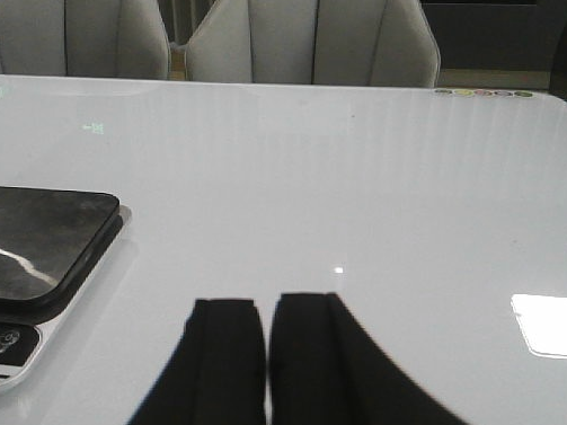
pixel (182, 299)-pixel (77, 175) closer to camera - pixel (182, 299)
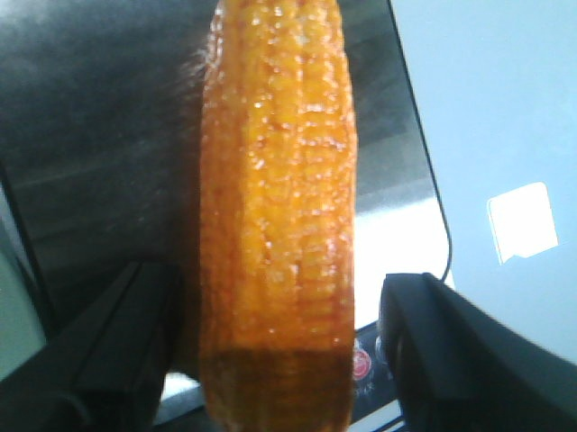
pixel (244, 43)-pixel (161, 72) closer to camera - pixel (244, 43)
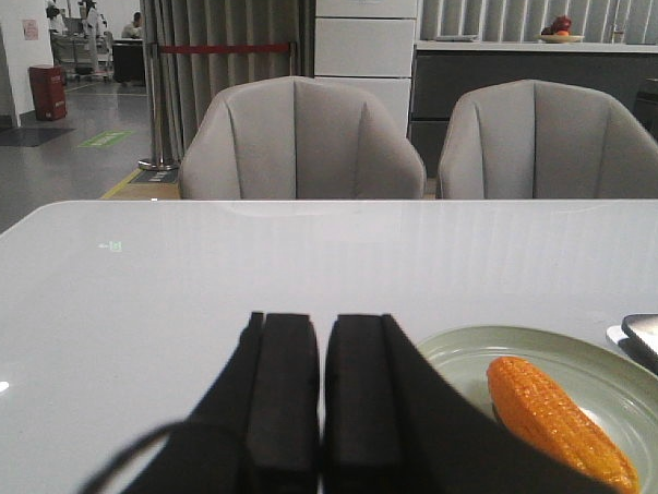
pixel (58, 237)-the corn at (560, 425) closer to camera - the corn at (560, 425)
